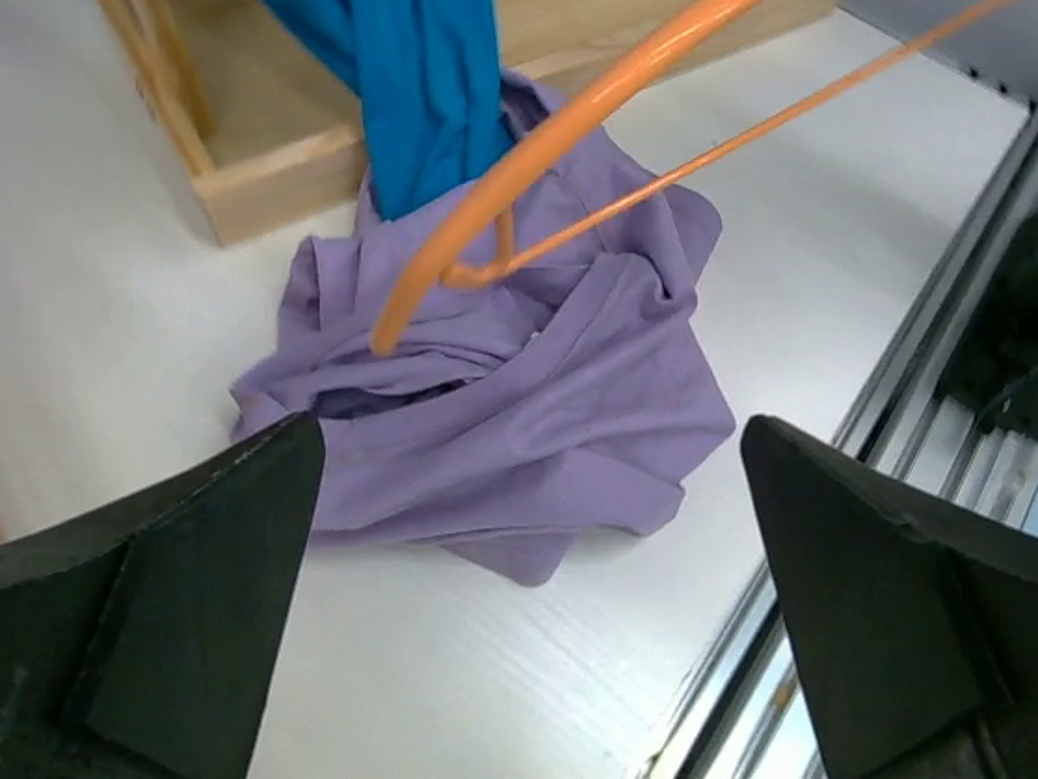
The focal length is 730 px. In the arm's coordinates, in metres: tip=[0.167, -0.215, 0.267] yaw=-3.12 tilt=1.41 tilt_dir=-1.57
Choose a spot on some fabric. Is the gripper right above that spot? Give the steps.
Fabric: at (542, 408)
Going straight down, the gripper lands at: (493, 638)
Gap right in the picture ~ 0.016 m
Gap up in the picture ~ 0.093 m
Picture right, in the arm's axes = (cos(yaw), sin(yaw)) = (cos(-3.12), sin(-3.12)) = (-1.000, -0.022)
Picture up, in the arm's axes = (-sin(yaw), cos(yaw)) = (0.022, -1.000)
Move = gap right * picture right + gap up * picture up = 0.016 * (-1.000, -0.022) + 0.093 * (0.022, -1.000) = (-0.014, -0.093) m
Goal = tip + move = (0.167, -0.215) + (-0.014, -0.093) = (0.153, -0.308) m
Length of the move = sqrt((-0.014)**2 + (-0.093)**2) = 0.094 m
Lined up (within 0.02 m)? 0.094 >= 0.02, so no
